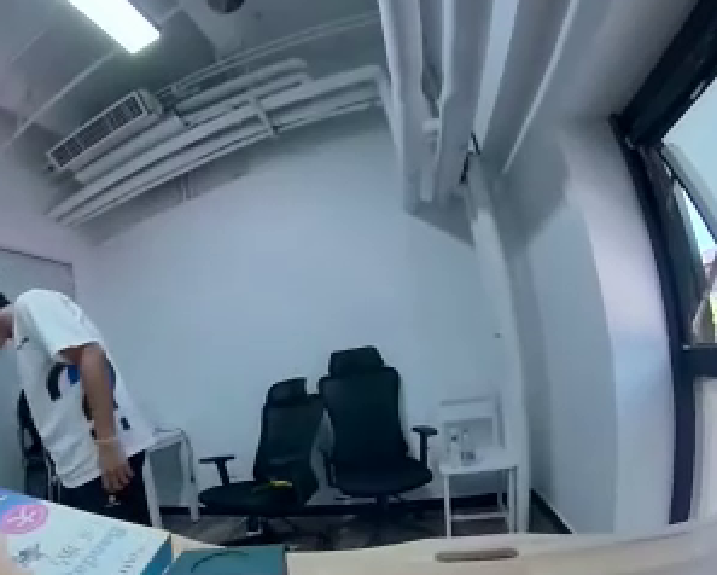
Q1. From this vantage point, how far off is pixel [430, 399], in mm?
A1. I'd estimate 2392 mm.

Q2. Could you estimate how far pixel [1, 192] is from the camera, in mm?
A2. Roughly 2098 mm.

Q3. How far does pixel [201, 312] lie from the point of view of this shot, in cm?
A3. Depth: 268.5 cm.

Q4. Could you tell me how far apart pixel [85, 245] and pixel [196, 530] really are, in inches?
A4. Approximately 111.0 in.

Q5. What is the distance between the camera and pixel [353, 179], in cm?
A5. Maybe 279.0 cm.

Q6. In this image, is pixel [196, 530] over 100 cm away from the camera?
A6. yep

